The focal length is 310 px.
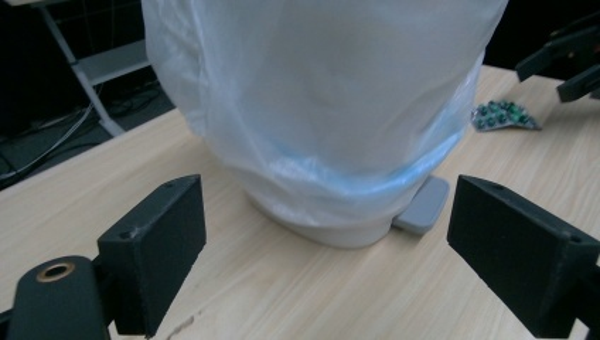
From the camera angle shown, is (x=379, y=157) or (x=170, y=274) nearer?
(x=170, y=274)

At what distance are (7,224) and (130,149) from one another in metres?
0.16

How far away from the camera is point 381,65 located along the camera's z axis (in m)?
0.16

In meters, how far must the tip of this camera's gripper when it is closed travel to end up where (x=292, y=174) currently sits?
0.10

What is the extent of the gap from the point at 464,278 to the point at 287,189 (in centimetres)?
17.1

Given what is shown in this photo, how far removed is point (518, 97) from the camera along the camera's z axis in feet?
1.49

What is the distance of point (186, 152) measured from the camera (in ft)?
1.39

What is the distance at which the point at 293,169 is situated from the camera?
0.21m

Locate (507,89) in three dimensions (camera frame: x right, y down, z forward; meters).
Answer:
(0.322, -0.125, 0.474)

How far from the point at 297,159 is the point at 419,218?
0.435 ft

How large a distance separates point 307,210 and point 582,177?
31.3cm

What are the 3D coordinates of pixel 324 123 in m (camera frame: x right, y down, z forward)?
(0.015, -0.028, 0.189)

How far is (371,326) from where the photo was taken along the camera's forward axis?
234 millimetres

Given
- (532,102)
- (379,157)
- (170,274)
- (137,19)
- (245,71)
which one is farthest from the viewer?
(137,19)

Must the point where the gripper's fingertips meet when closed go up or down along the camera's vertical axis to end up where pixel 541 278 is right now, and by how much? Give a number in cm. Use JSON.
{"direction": "down", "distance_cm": 1.7}

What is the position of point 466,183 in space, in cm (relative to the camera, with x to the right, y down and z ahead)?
(5.0, 0.4, 9.3)

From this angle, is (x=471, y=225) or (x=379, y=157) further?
(x=379, y=157)

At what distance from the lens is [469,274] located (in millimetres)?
258

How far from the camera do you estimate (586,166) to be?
0.34 m

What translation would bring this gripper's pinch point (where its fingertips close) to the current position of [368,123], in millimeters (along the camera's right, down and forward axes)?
(31, -35, 71)

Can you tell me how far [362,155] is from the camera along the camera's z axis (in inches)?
7.94

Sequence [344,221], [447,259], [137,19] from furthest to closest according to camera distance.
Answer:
[137,19] > [447,259] > [344,221]

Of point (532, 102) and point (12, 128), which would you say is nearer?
point (532, 102)

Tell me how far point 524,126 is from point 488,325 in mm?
288

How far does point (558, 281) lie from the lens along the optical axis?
0.07m

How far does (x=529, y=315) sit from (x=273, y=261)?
23.1 cm

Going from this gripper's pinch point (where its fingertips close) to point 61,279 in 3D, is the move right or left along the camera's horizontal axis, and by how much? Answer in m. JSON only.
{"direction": "left", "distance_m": 0.054}
